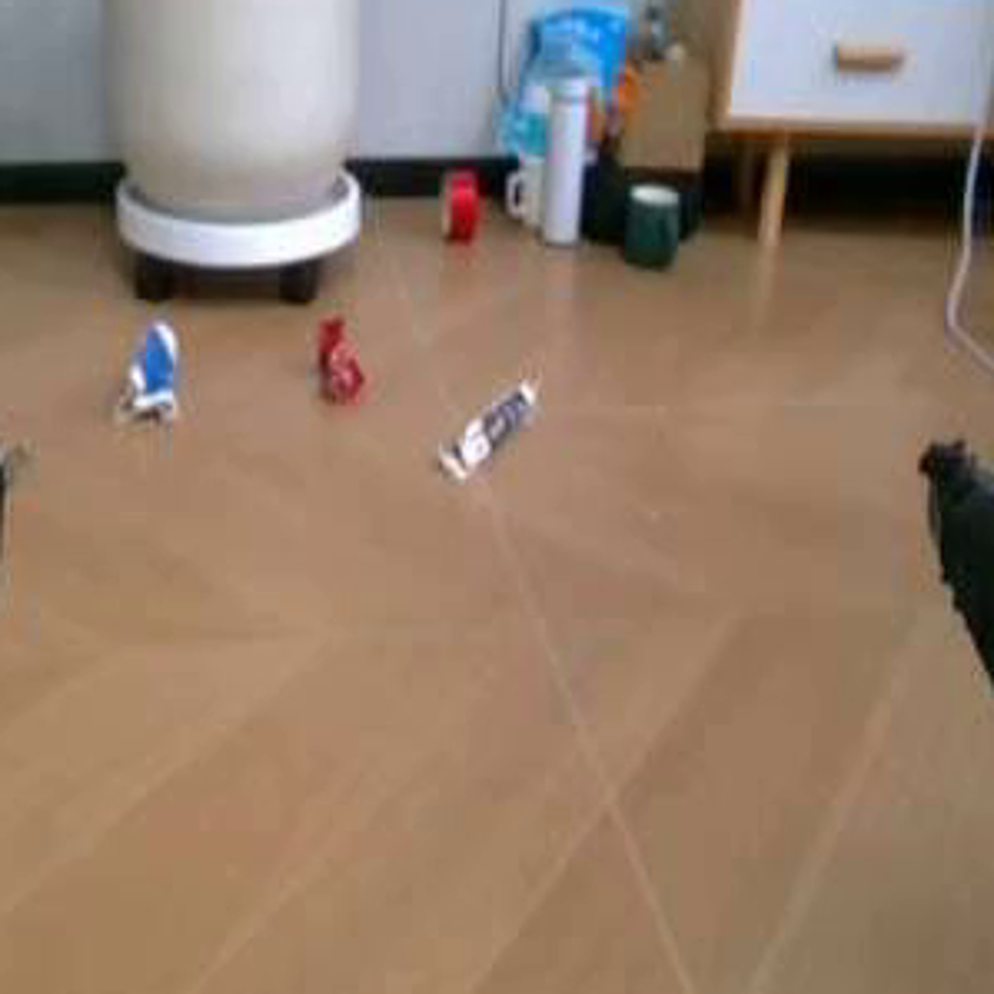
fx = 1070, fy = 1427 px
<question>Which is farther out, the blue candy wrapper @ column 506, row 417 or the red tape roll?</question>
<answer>red tape roll</answer>
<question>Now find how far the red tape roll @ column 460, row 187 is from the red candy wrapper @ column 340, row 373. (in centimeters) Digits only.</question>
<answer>60.0</answer>
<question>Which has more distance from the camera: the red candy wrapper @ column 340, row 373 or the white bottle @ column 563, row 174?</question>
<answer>white bottle</answer>
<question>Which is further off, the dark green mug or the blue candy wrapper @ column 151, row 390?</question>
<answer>dark green mug</answer>
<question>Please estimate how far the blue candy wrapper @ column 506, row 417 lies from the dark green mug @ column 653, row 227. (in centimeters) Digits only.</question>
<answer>60.5</answer>
